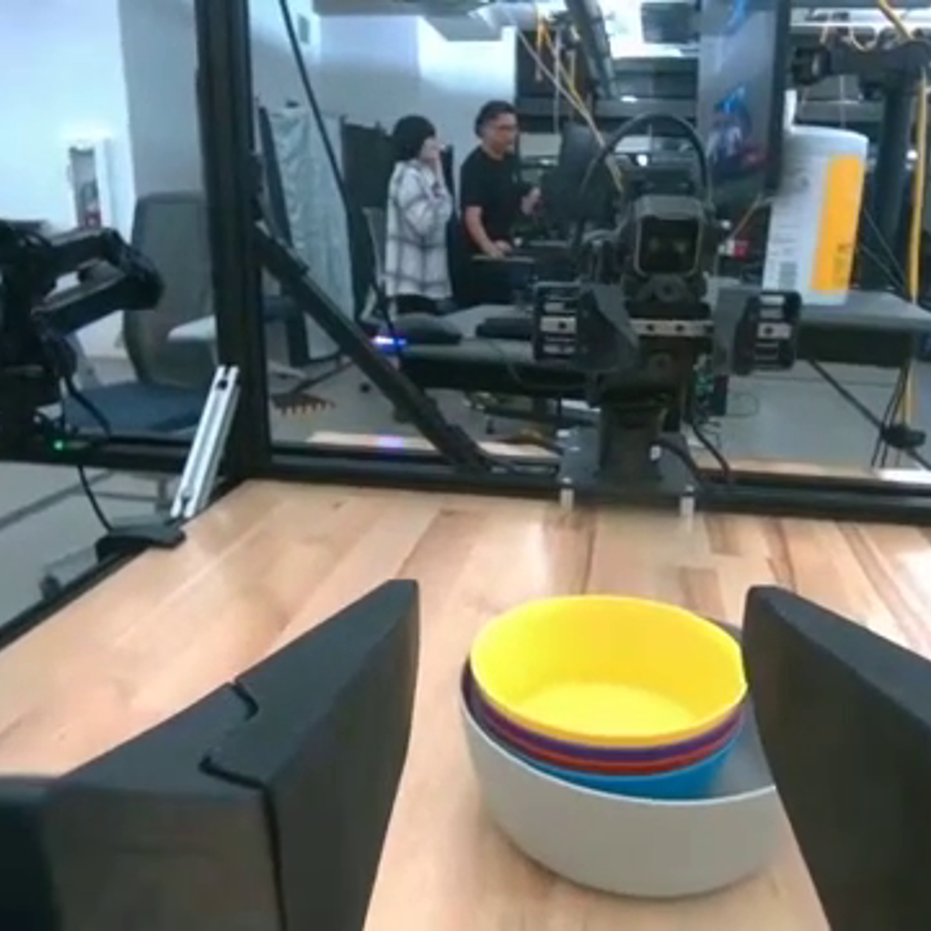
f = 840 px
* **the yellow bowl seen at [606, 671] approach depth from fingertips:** 25.2 centimeters
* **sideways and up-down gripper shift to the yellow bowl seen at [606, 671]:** 2.9 centimeters right, 17.9 centimeters down
